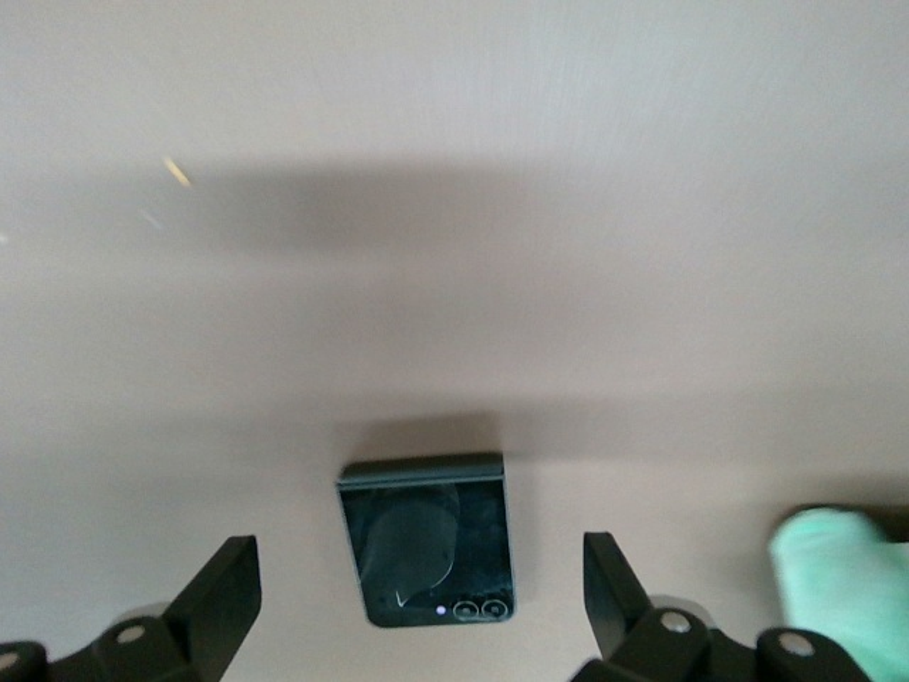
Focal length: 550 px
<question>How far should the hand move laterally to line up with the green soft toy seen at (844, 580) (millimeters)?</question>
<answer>I need to move sideways to line up with the green soft toy seen at (844, 580), and the move is 159 mm to the right.</answer>
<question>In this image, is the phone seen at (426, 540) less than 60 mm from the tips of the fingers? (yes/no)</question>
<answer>no</answer>
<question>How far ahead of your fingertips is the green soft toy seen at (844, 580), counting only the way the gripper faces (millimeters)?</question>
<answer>Ignoring sideways offset, the green soft toy seen at (844, 580) is ahead of the fingertips along the tool axis by 40 mm.</answer>
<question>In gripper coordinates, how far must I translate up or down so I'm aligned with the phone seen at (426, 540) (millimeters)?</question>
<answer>The up/down move of the end effector in its own frame that lines it up with the phone seen at (426, 540) is 35 mm down.</answer>
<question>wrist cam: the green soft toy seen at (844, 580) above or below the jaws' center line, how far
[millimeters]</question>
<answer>Aligning the fingers with the green soft toy seen at (844, 580), as seen in the wrist camera, takes a vertical move of 36 mm down.</answer>
